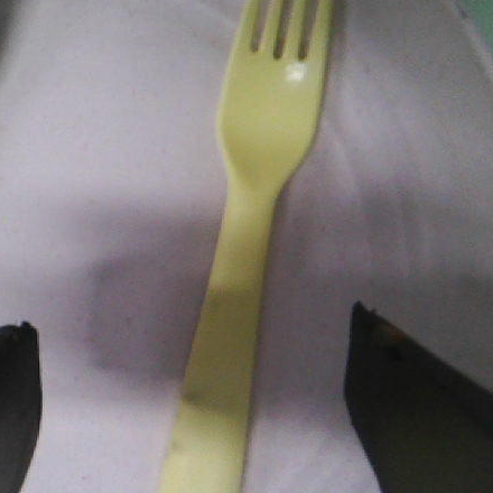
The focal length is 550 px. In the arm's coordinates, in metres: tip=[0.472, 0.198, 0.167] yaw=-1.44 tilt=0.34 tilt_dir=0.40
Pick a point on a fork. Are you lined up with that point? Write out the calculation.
Fork: at (256, 235)
Going straight down, the gripper lands at: (201, 331)
Offset right in the picture ≈ 0.014 m
Offset up in the picture ≈ 0.024 m
Picture right, in the arm's axes = (cos(yaw), sin(yaw)) = (cos(-1.44), sin(-1.44)) = (0.130, -0.991)
Picture up, in the arm's axes = (-sin(yaw), cos(yaw)) = (0.991, 0.130)
Move = offset right × picture right + offset up × picture up = 0.014 × (0.130, -0.991) + 0.024 × (0.991, 0.130) = (0.026, -0.011) m
Goal = tip + move = (0.472, 0.198) + (0.026, -0.011) = (0.498, 0.187) m
Distance to move = √(0.026² + (-0.011)²) = 0.028 m
Lined up (within 0.02 m)? 0.028 ≥ 0.02, so no
